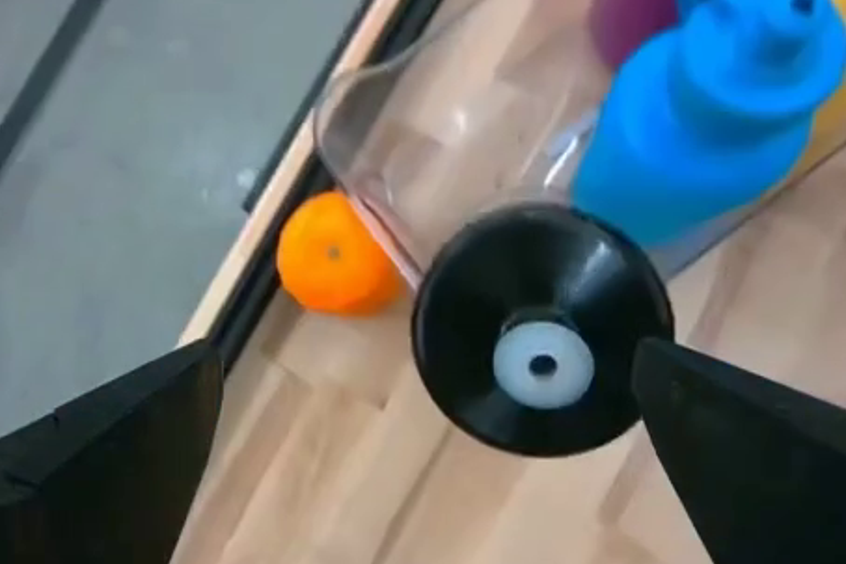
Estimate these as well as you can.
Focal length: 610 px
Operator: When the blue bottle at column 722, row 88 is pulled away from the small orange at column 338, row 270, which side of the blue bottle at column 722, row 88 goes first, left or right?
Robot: right
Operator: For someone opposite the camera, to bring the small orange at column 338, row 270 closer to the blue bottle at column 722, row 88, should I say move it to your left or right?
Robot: left
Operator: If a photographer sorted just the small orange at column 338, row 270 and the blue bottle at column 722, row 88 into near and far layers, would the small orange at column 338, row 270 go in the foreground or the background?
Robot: the background
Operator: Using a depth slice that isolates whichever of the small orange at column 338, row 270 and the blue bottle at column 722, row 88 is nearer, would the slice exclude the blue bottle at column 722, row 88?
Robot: no
